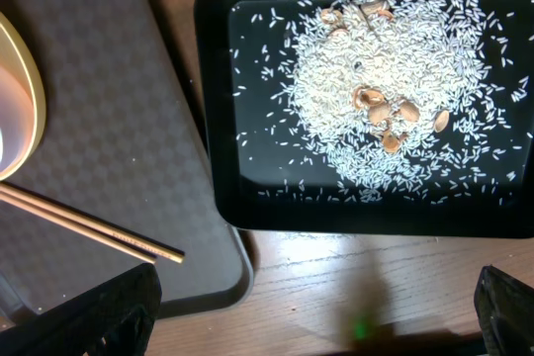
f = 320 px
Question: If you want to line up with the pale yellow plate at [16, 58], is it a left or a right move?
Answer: Left

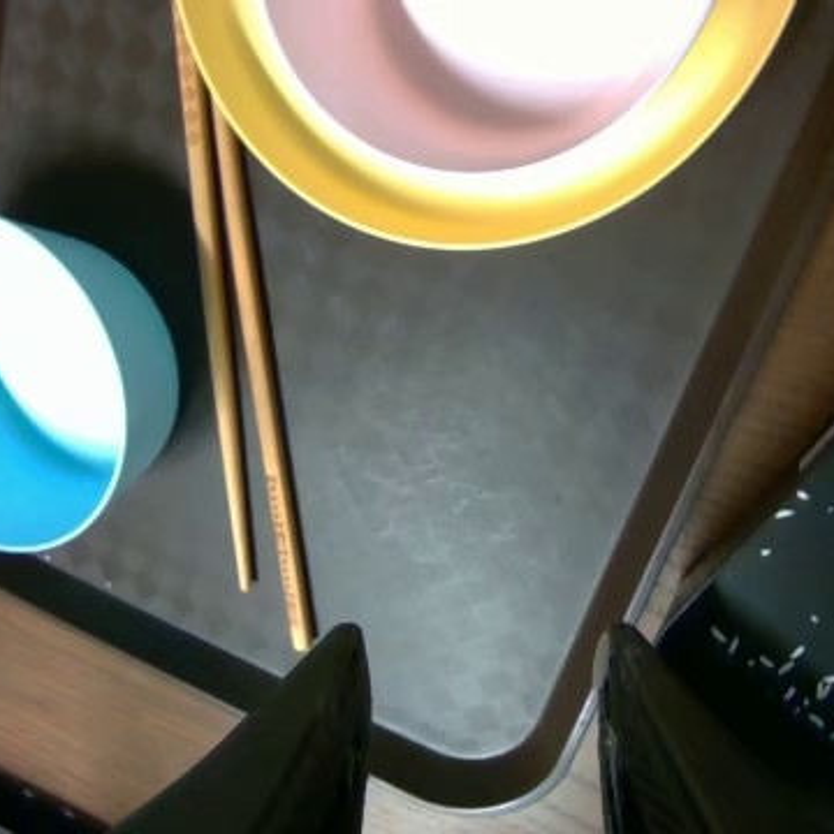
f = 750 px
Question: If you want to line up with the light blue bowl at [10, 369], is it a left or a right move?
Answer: Left

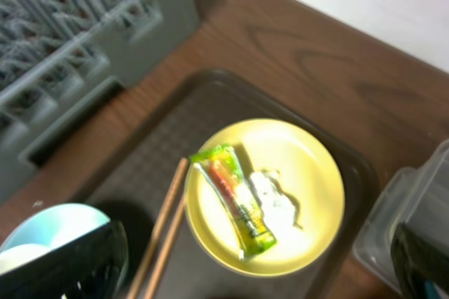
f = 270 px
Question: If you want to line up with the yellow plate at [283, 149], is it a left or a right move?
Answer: Right

